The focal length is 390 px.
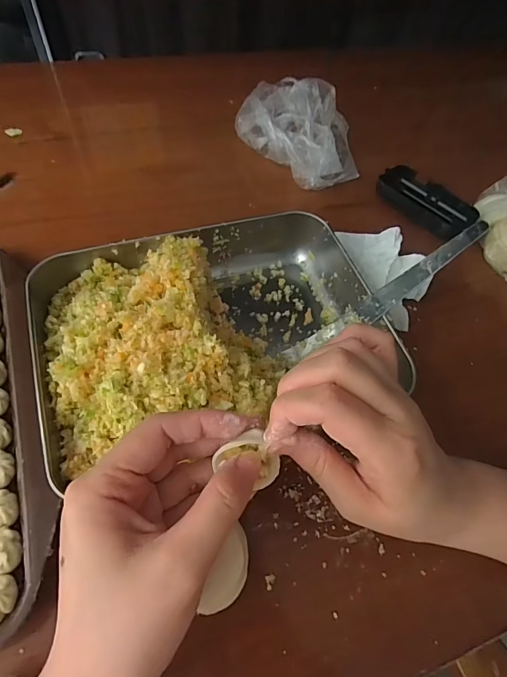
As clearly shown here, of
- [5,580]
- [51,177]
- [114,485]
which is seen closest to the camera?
[114,485]

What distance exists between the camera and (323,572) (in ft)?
0.84

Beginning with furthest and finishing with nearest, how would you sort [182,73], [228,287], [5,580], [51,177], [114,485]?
[182,73] → [51,177] → [228,287] → [5,580] → [114,485]

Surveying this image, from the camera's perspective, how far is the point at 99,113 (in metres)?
0.50

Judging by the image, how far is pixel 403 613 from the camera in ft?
0.82

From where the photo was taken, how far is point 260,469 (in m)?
0.20

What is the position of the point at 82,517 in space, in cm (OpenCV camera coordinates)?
(-7.1, 7.5, 16.4)

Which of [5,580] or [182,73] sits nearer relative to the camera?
[5,580]

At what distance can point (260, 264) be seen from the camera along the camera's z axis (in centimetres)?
38.4

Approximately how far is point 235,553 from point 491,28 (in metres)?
1.36

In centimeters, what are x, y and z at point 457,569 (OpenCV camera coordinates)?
(13.6, 15.4, 26.3)

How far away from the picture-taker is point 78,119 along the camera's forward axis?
0.48 meters

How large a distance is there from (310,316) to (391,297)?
7.4 cm

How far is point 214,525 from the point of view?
164 millimetres

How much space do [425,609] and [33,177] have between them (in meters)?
0.52

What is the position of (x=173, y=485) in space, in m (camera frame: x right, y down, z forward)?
(-0.043, 0.078, 0.210)

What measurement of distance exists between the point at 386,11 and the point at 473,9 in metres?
0.46

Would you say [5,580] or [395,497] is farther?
[5,580]

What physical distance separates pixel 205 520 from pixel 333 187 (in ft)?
1.33

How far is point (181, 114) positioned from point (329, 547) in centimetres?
51.6

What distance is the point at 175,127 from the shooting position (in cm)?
49.4

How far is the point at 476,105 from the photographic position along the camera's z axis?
3.774 feet
